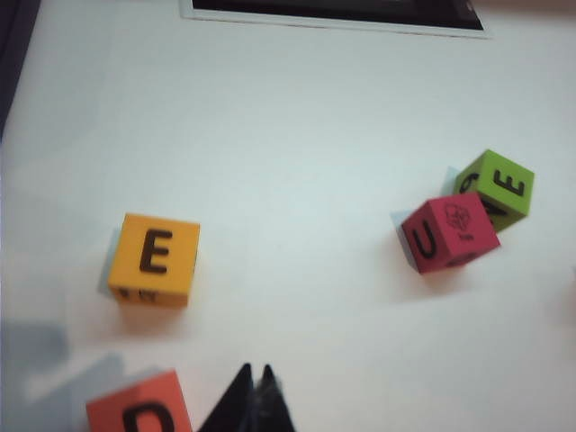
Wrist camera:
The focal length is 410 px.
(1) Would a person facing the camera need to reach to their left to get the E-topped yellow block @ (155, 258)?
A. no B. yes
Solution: A
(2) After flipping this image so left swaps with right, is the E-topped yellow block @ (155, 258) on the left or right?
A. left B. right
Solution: B
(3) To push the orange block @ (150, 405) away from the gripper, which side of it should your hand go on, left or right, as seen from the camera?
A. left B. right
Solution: B
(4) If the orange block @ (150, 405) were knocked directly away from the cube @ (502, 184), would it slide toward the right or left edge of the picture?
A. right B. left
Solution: B
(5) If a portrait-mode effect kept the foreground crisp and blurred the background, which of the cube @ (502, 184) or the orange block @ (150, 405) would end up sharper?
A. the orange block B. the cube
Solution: A
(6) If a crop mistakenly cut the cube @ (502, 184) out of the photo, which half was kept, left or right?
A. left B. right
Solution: A
